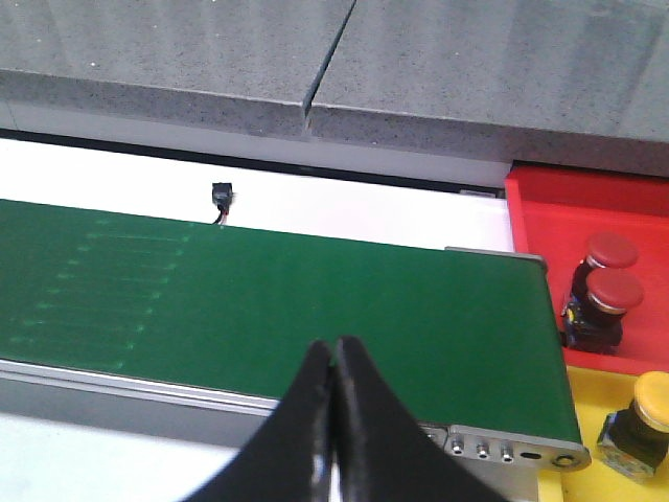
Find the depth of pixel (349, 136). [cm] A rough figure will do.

~54 cm

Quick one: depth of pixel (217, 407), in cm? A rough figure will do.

~32 cm

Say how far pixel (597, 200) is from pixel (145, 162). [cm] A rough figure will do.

~50 cm

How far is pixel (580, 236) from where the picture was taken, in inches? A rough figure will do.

~21 in

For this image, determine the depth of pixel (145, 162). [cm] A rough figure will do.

~61 cm

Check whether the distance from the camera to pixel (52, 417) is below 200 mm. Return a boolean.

false

